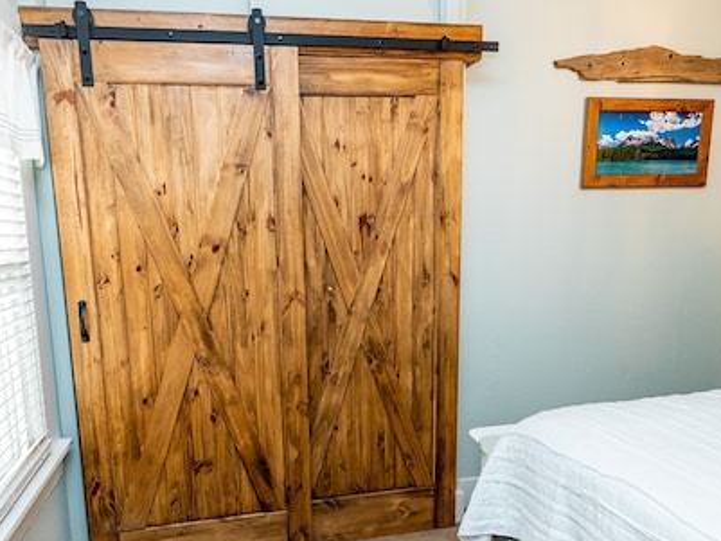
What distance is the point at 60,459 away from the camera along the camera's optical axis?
1.59 meters

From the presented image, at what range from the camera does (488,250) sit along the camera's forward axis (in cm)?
231

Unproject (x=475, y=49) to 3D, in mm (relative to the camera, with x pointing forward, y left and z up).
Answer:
(2002, -443, 885)

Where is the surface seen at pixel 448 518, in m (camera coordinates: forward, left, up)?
(2.20, -0.40, -1.18)

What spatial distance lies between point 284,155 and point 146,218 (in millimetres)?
583

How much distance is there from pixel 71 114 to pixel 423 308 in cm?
159

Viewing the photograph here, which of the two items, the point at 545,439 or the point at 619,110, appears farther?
the point at 619,110

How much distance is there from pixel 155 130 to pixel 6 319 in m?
0.83

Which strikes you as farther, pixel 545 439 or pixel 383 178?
pixel 383 178

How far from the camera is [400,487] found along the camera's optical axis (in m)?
2.14

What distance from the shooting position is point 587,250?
2470 mm

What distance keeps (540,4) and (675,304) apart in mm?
1659

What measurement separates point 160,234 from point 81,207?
0.96 ft

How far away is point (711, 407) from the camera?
1609 mm

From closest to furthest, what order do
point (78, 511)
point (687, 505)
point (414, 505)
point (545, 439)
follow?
point (687, 505) < point (545, 439) < point (78, 511) < point (414, 505)

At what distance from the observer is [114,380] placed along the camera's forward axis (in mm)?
1662

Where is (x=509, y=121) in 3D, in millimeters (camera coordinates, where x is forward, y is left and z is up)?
(2278, -660, 676)

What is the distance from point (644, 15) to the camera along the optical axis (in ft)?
8.06

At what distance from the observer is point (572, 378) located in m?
2.52

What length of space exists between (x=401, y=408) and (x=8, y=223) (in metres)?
1.71

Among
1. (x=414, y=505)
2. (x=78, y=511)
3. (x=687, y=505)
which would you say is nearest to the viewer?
(x=687, y=505)

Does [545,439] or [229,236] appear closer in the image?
[545,439]

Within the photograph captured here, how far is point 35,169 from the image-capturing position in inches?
63.9
